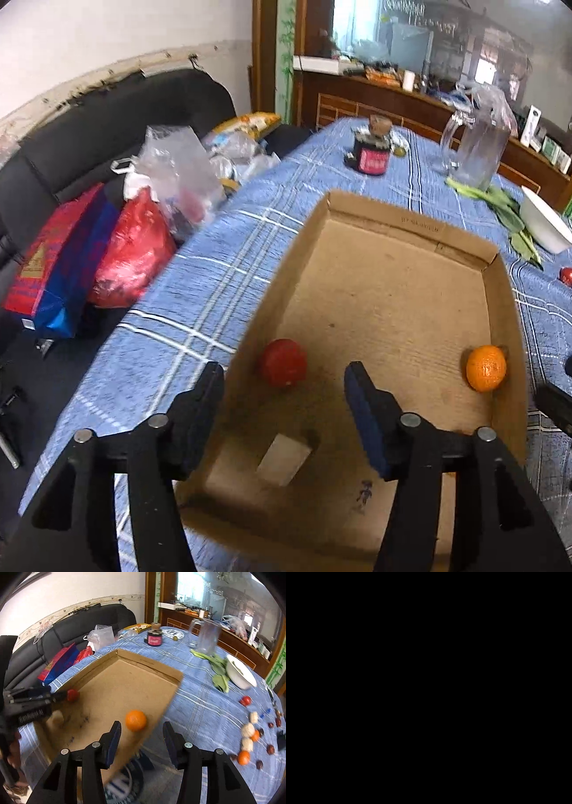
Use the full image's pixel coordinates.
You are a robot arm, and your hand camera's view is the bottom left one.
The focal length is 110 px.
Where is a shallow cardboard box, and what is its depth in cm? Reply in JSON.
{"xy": [148, 663], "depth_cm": 26.7}
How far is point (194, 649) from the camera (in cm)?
38.7
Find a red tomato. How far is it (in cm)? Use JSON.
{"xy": [72, 694], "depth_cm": 20.7}
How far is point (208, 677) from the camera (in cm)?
27.9
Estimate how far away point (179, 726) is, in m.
0.193
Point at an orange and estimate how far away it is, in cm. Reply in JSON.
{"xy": [136, 720], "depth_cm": 16.8}
